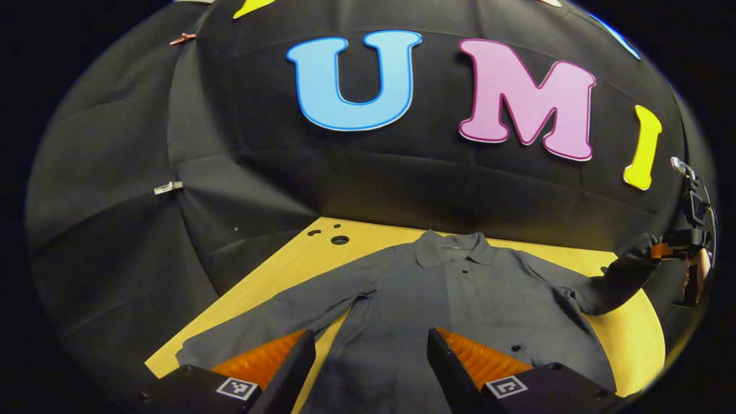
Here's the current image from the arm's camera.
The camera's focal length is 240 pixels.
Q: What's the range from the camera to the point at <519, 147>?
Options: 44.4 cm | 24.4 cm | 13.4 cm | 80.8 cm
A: 44.4 cm
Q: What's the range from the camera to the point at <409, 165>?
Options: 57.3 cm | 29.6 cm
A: 57.3 cm
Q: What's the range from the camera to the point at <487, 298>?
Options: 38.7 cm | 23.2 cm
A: 38.7 cm
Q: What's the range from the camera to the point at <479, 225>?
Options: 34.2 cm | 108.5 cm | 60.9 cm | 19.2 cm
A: 60.9 cm
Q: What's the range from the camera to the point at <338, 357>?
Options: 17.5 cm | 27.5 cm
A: 27.5 cm
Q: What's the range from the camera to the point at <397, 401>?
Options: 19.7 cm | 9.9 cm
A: 19.7 cm
